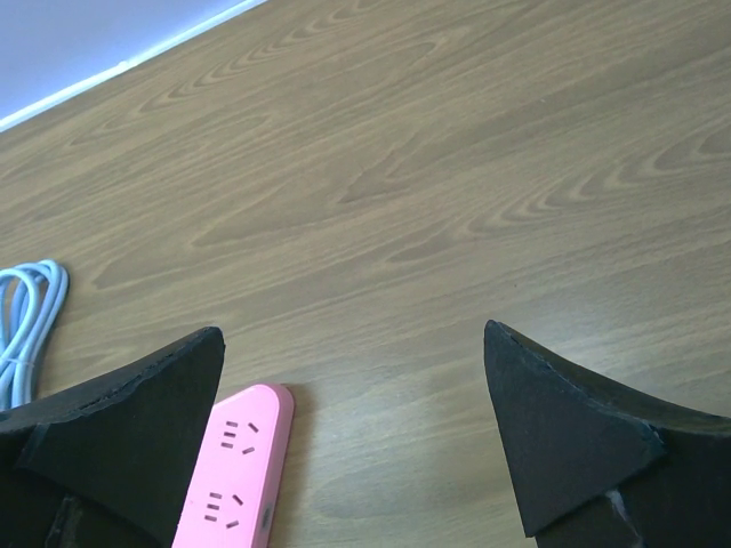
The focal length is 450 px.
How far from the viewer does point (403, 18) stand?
0.378 metres

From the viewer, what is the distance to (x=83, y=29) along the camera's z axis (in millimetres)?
449

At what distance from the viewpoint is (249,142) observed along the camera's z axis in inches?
15.38

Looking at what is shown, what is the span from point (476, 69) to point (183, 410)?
0.323 metres

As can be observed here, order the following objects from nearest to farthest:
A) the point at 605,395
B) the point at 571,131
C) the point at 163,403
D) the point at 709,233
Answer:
the point at 605,395 < the point at 163,403 < the point at 709,233 < the point at 571,131

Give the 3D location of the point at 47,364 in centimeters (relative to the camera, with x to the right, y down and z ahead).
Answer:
(-27.8, 7.6, 38.7)

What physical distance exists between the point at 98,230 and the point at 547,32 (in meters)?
0.416

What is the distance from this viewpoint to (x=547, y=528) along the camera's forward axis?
0.318 ft

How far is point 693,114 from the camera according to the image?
0.281m

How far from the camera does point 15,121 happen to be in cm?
51.4

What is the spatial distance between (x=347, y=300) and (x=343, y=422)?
0.268ft

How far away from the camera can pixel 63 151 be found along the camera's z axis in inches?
18.50

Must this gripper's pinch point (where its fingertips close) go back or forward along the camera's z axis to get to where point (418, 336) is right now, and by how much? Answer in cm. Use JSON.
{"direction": "forward", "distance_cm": 14.4}

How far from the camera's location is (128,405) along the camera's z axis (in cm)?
9.2

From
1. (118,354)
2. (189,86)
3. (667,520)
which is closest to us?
(667,520)

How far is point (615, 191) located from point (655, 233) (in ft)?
0.116

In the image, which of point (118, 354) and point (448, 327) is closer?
point (448, 327)

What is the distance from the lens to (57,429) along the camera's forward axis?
0.236 feet

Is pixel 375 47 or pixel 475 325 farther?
pixel 375 47

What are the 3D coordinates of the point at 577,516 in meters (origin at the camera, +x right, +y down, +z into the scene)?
(0.039, 0.045, 0.083)

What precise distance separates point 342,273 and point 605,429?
0.851 ft

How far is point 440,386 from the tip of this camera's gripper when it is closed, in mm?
148

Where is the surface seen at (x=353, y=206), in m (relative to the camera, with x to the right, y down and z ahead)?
(-0.011, -0.053, 0.338)

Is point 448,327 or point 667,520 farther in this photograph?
point 448,327

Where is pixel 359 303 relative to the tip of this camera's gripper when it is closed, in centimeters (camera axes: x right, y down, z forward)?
(-0.1, -0.1, 16.4)

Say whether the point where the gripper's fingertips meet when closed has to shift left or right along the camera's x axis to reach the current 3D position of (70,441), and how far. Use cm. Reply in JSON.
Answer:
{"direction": "left", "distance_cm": 4.4}

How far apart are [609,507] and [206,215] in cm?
36.7
